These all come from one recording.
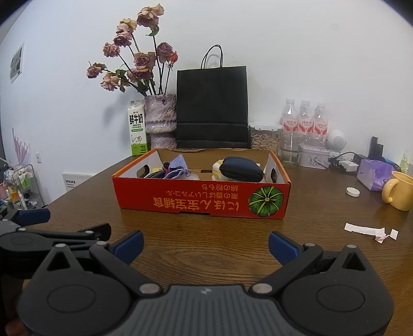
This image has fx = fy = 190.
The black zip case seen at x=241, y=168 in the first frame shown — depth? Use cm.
30.5
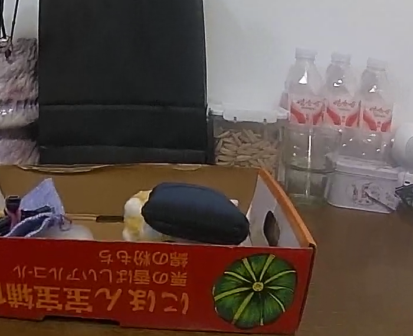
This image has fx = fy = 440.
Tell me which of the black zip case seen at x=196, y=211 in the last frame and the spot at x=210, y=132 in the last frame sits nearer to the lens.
black zip case seen at x=196, y=211 in the last frame
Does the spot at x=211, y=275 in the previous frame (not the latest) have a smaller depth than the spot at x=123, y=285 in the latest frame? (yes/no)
Yes
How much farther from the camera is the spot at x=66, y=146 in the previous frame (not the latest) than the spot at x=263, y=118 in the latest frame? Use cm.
37.6
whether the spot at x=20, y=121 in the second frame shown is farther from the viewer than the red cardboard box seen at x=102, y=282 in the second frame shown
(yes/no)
Yes
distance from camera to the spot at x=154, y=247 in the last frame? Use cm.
28.4
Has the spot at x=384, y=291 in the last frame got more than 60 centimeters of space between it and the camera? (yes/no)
No
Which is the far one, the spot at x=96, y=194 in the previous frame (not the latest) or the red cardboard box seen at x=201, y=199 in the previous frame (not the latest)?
spot at x=96, y=194 in the previous frame (not the latest)
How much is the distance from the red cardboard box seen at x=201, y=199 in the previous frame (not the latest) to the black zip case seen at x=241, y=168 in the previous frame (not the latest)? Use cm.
8.7
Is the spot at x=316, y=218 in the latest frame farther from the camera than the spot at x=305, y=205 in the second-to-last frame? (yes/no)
Yes
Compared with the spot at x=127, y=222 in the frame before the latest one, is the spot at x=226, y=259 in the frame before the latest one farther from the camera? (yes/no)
No
